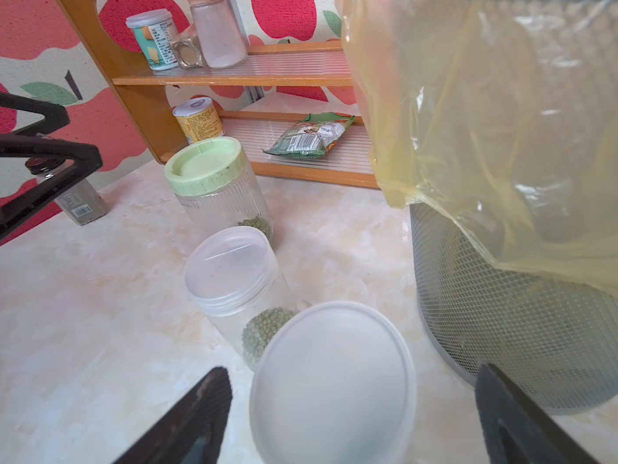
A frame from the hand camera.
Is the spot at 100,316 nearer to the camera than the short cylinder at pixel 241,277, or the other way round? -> The short cylinder at pixel 241,277.
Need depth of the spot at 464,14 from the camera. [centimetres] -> 7.6 cm.
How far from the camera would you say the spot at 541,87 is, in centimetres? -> 7.1 cm.
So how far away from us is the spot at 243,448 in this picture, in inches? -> 10.1 in.
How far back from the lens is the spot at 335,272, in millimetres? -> 349 mm.
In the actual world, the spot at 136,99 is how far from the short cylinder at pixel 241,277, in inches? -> 19.3 in.
